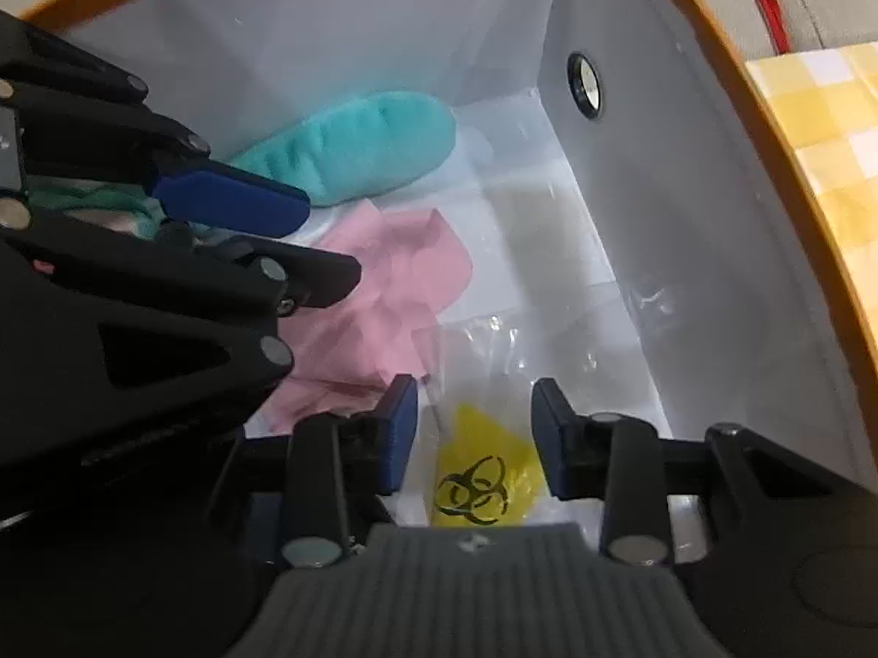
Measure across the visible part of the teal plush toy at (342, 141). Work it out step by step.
Actual size ≈ 3.5 cm
Edge pixels: (330, 109), (363, 197)
Size in the image = √((363 − 330)² + (197 − 109)²) = 94 px
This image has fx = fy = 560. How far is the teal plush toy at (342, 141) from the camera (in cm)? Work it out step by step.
Depth = focal length × actual size ÷ size in the image = 560 × 3.5 ÷ 94 = 20.9 cm
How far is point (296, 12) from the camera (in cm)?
14.5
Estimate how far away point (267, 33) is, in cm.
14.8
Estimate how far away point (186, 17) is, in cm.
12.9
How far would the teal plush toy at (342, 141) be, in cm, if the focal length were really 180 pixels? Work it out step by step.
Depth = focal length × actual size ÷ size in the image = 180 × 3.5 ÷ 94 = 6.7 cm
